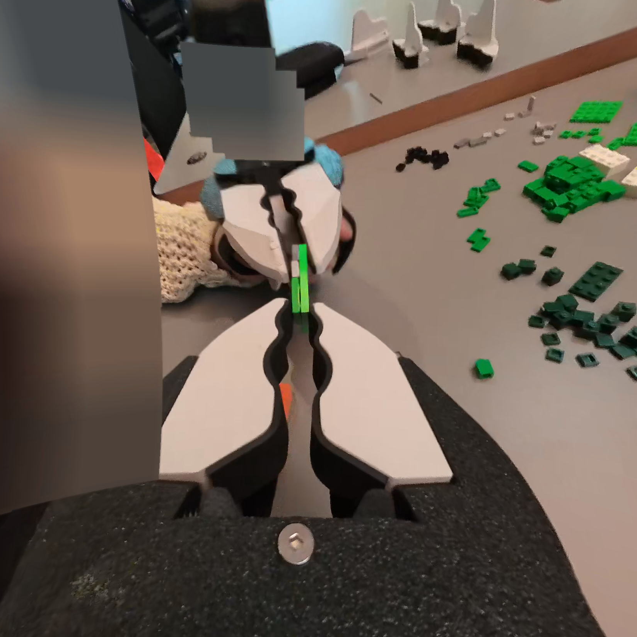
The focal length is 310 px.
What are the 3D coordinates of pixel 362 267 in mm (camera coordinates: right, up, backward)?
(39, 47, -294)

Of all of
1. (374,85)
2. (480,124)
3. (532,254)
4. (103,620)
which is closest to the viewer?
(103,620)

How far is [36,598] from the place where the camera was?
42 millimetres

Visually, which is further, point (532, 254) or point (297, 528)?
point (532, 254)

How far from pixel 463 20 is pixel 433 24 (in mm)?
66

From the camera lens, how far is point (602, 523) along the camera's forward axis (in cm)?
15.6

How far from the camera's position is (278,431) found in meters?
0.071

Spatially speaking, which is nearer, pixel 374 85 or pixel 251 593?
pixel 251 593

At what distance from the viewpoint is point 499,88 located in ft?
1.255

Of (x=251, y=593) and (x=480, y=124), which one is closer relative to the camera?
(x=251, y=593)

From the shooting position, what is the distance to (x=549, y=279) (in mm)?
232

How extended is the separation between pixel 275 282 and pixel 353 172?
0.824 ft

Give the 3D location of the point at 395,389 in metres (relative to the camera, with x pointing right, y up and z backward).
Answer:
(0.020, -0.019, -0.084)

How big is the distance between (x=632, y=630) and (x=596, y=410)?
0.095 m

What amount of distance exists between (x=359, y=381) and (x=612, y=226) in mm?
281

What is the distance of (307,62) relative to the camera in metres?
0.470

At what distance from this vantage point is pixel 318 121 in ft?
1.414

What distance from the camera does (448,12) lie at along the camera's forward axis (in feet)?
1.499

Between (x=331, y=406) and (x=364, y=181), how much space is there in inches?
13.77

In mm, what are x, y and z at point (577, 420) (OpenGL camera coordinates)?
(144, -58, -183)

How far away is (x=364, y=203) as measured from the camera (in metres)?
0.350

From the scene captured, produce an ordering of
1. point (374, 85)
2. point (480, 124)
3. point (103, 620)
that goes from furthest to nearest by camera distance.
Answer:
1. point (374, 85)
2. point (480, 124)
3. point (103, 620)

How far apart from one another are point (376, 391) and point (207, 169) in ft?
1.499
